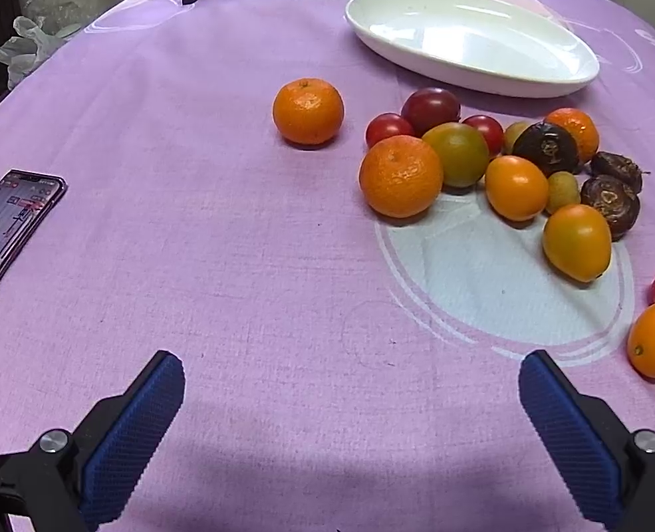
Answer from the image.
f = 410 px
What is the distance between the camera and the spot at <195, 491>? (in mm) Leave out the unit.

138

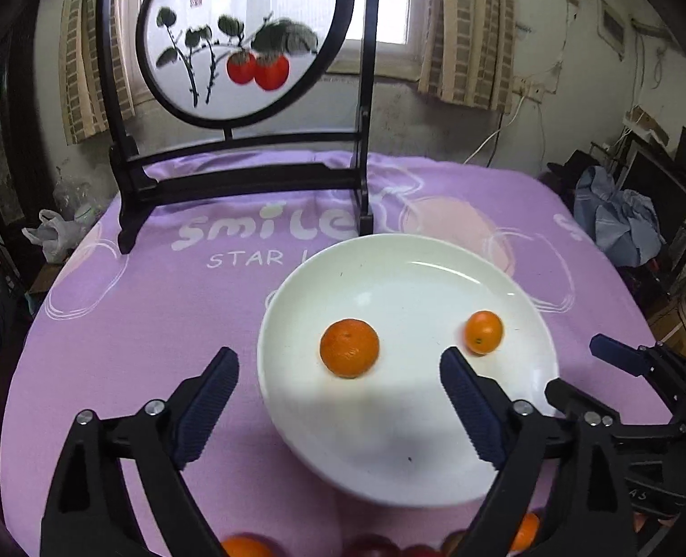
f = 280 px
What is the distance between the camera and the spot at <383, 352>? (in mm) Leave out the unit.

226

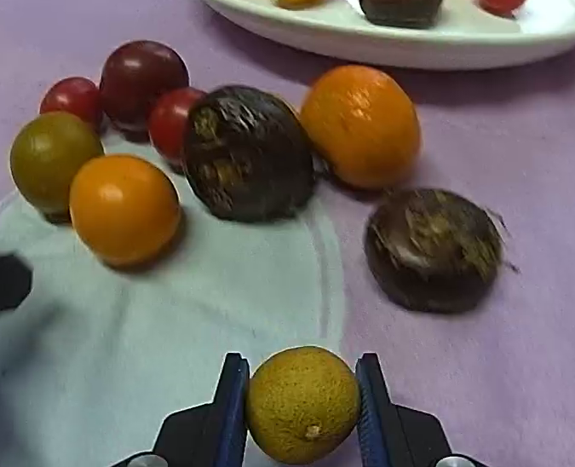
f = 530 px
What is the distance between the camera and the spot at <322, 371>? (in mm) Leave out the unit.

107

